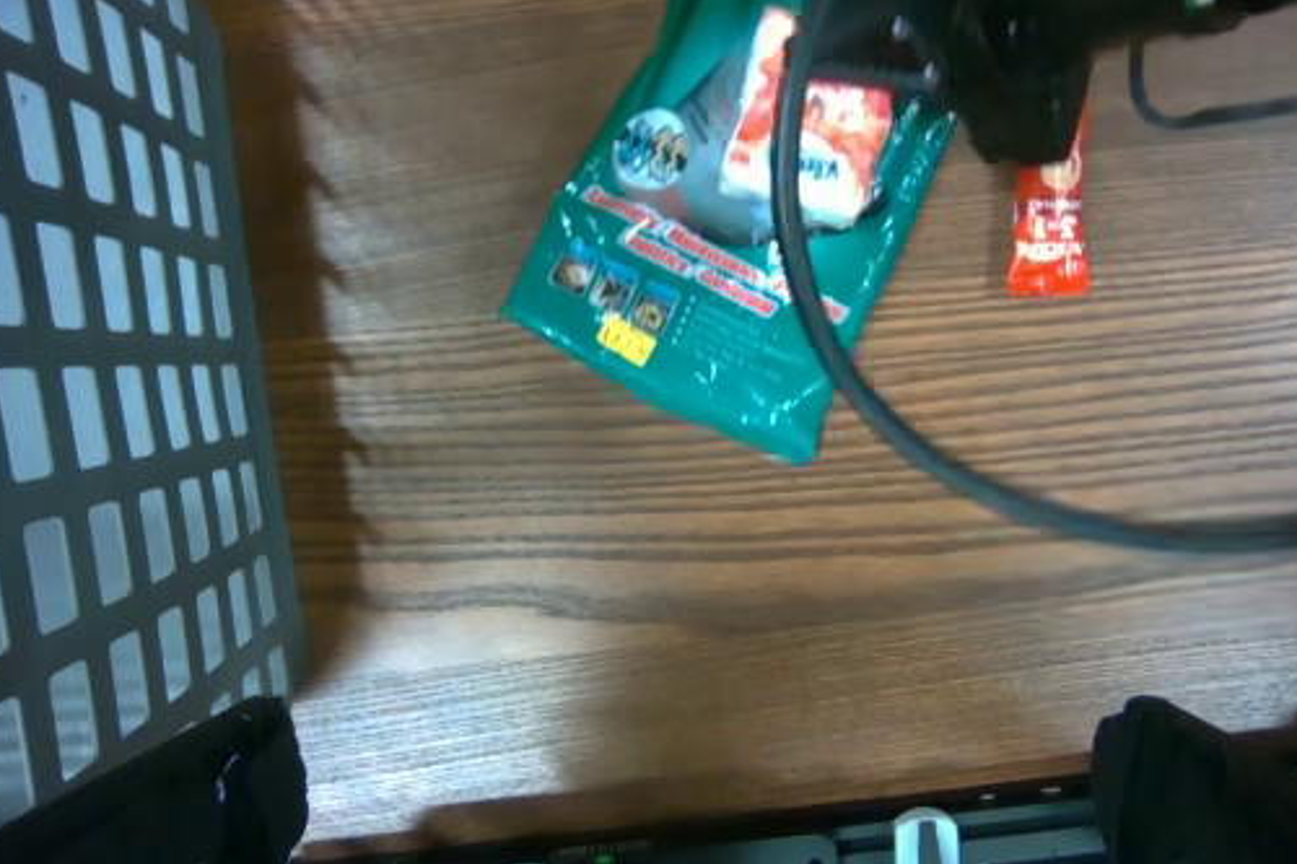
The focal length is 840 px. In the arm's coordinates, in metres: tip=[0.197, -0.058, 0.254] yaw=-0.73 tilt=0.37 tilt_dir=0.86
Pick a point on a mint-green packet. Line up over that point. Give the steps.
Mint-green packet: at (647, 289)
Spot straight below the gripper: (709, 469)
Gap right in the picture ≈ -0.026 m
Gap up in the picture ≈ 0.074 m
Picture right, in the arm's axes = (cos(yaw), sin(yaw)) = (cos(-0.73), sin(-0.73)) = (0.745, -0.667)
Picture up, in the arm's axes = (-sin(yaw), cos(yaw)) = (0.667, 0.745)
Move = gap right · picture right + gap up · picture up = -0.026 · (0.745, -0.667) + 0.074 · (0.667, 0.745) = (0.030, 0.072) m
New position = tip + move = (0.197, -0.058) + (0.030, 0.072) = (0.227, 0.014) m
Length of the move = √(0.030² + 0.072²) = 0.078 m
Lined up before moving (within 0.02 m)? 0.078 ≥ 0.02, so no
